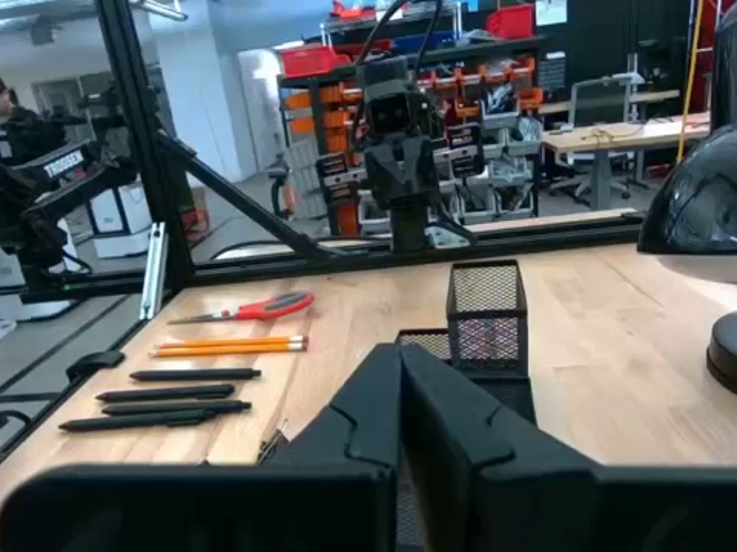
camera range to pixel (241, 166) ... 4.82 meters
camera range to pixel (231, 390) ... 0.45 meters
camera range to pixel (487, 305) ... 0.42 meters
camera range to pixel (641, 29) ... 3.93 meters
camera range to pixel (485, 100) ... 2.07 meters
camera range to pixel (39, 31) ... 3.96 meters
